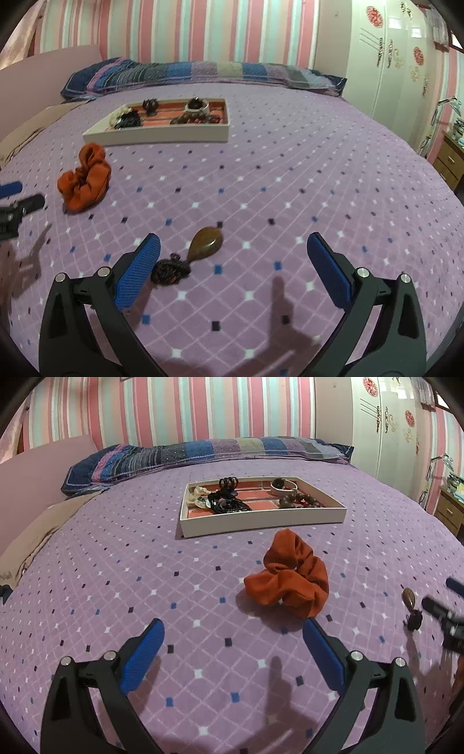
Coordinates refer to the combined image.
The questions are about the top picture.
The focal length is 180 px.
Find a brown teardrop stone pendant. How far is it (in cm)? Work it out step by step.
Pixel: (206, 243)
Opposite edges: (187, 253), (222, 233)
Apparent span = sqrt((222 - 187)^2 + (253 - 233)^2) = 40 px
True span ≈ 3.6 cm
Depth = focal length * true span / apparent span = 180 * 3.6 / 40 = 16.2 cm
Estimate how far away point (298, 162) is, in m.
0.291
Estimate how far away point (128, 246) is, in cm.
14.8
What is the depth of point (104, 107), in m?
0.597
